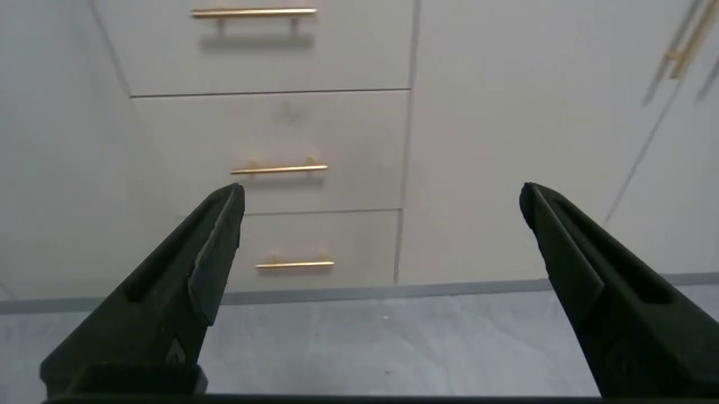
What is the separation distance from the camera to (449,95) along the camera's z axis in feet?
1.82

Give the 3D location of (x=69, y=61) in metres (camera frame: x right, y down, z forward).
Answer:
(-0.392, -0.191, 0.489)

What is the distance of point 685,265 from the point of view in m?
0.84

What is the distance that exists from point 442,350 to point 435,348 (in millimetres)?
15

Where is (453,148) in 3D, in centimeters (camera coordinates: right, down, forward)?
(15.9, -8.9, 61.4)

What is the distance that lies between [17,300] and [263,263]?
0.58 metres

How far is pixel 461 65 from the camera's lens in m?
0.53

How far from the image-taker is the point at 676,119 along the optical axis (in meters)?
0.60

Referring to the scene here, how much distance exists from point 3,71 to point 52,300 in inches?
22.59

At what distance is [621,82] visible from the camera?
55.4 cm

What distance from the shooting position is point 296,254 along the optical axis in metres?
0.76

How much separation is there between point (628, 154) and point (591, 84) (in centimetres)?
17.5

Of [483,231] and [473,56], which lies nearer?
[473,56]

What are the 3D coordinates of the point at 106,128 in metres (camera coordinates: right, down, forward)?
(-0.387, -0.112, 0.555)

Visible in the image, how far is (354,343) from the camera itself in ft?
2.52

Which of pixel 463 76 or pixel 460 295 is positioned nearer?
pixel 463 76

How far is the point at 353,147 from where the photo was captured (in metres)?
0.60

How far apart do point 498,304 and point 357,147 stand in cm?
51.5

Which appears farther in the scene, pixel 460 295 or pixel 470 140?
pixel 460 295

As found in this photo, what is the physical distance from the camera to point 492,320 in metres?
0.81

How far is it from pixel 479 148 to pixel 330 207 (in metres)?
0.28
